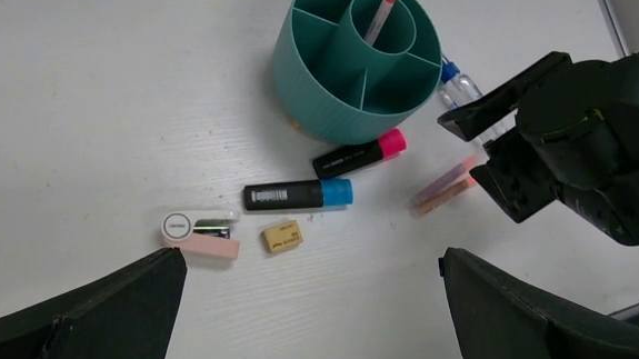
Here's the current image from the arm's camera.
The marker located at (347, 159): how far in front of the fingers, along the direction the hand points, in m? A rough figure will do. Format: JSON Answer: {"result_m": 0.23}
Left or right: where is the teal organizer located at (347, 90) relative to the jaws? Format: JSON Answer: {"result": "right"}
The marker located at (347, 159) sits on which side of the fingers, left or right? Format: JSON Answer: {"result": "right"}
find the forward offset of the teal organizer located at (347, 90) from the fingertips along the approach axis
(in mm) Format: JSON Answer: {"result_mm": 253}
